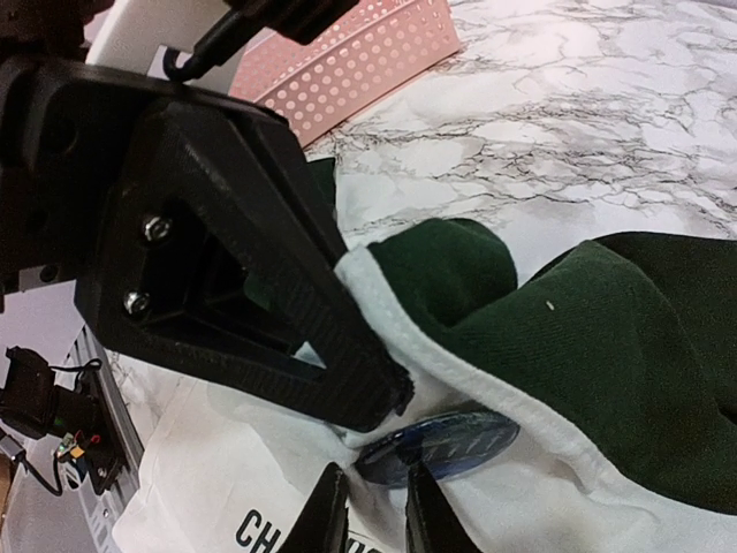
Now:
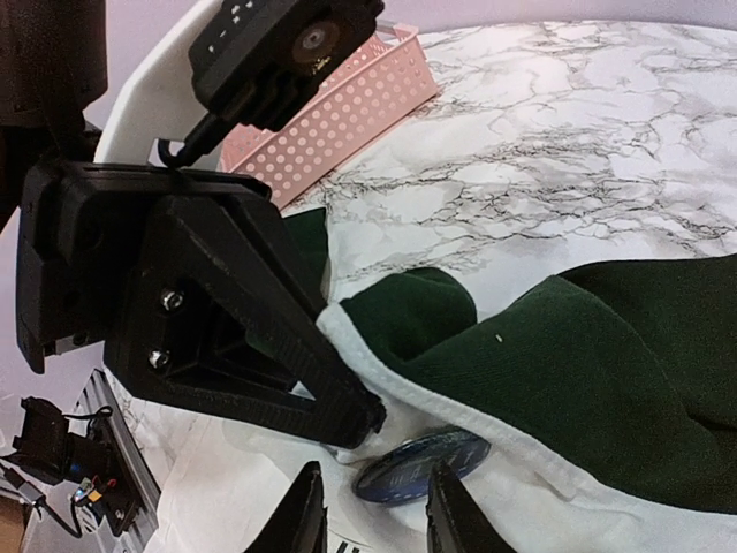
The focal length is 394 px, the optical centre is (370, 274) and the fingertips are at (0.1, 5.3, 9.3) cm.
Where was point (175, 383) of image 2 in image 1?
[153, 334]
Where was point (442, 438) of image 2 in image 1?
[466, 418]
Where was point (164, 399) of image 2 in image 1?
[138, 352]
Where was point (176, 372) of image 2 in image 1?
[156, 321]
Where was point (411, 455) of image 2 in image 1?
[427, 435]
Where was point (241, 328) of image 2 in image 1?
[239, 275]
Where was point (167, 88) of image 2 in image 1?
out of view
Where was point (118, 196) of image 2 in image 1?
[100, 89]
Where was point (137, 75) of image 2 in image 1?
out of view
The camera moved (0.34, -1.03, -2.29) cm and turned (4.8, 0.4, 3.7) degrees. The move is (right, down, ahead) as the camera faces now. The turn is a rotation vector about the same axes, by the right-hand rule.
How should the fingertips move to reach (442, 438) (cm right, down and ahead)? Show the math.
In image 1: (466, 418)
Lens distortion: small
Corrected for the turn = (466, 418) rotated by (-4.8, -0.4, -3.7) degrees = (477, 450)
Shift in x = 477 - 442 = 35 px
Pixels from centre = 477 - 370 = 107 px
Depth = (focal length × move right - pixels from centre × move ahead) / shift = (394 × 0.34 - 107 × (-2.29)) / 35 = (133.96 - (-245.03)) / 35 = 378.99 / 35 = 10.8 cm
Right of the camera ≈ 2.1 cm
Down from the camera ≈ 4.8 cm
From the fingertips = (right, down, depth) - fingertips = (2.1, 4.8, 10.8) - (0.1, 5.3, 9.3) = (2.0, -0.5, 1.5) cm
Would closing now pinch that exact spot? no
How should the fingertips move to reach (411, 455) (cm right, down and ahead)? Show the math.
In image 1: (427, 435)
Lens distortion: large, but it mostly cancels out here
Corrected for the turn = (427, 435) rotated by (-4.8, -0.4, -3.7) degrees = (438, 471)
Shift in x = 438 - 411 = 27 px
Pixels from centre = 438 - 370 = 68 px
Depth = (focal length × move right - pixels from centre × move ahead) / shift = (394 × 0.34 - 68 × (-2.29)) / 27 = (133.96 - (-155.72)) / 27 = 289.68 / 27 = 10.7 cm
Right of the camera ≈ 1.2 cm
Down from the camera ≈ 5.3 cm
From the fingertips = (right, down, depth) - fingertips = (1.2, 5.3, 10.7) - (0.1, 5.3, 9.3) = (1.1, 0.0, 1.4) cm
Would closing now pinch that exact spot? maybe
